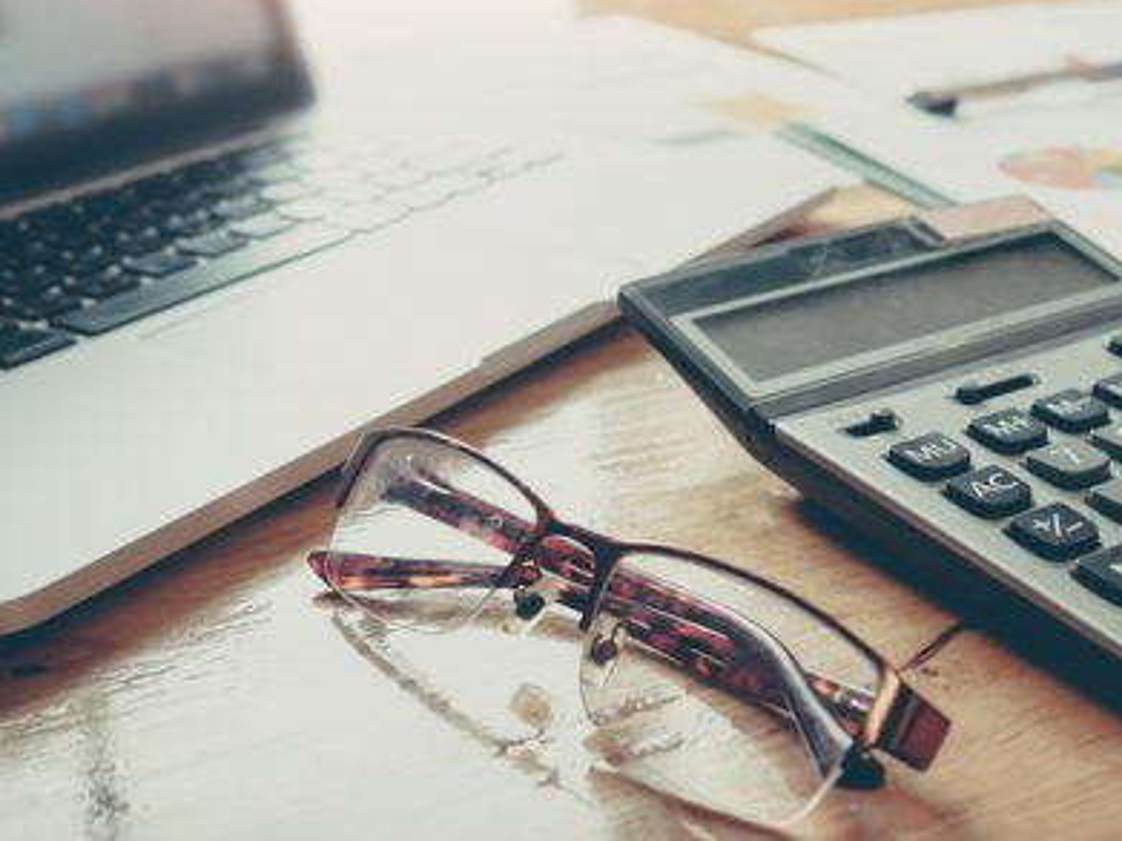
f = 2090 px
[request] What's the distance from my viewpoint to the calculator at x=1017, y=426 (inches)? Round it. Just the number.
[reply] 17
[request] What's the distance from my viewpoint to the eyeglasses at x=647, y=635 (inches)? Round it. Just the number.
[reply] 16
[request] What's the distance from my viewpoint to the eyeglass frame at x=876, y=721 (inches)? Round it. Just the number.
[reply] 14
